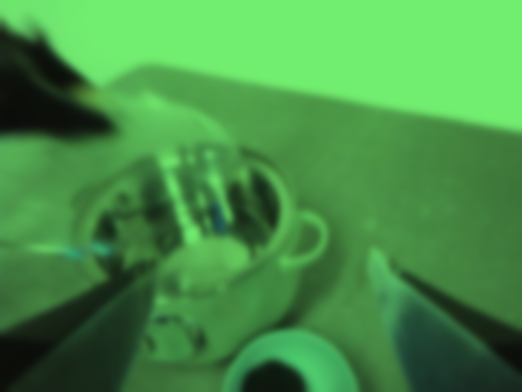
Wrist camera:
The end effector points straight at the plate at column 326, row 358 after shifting 59mm to the right and 210mm down.
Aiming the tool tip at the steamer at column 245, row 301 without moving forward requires 20mm to the left and 146mm down.
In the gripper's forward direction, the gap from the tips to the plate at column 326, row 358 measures 165mm.
